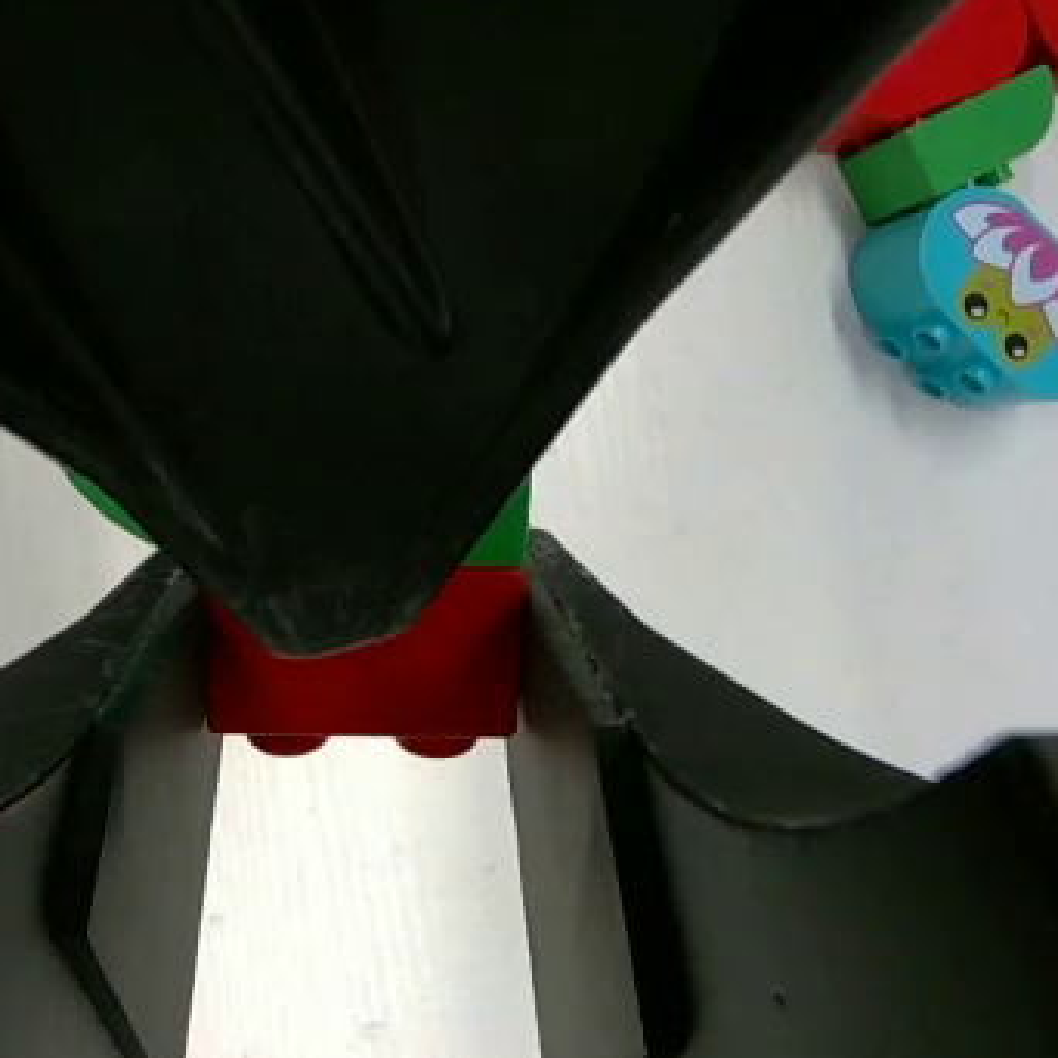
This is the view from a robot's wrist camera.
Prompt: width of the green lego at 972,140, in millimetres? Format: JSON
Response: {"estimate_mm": 20}

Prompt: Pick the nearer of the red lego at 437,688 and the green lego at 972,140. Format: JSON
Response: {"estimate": "red lego"}

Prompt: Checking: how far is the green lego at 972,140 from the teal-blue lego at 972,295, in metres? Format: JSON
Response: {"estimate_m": 0.040}

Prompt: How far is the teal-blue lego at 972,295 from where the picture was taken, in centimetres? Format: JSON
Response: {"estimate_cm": 30.4}

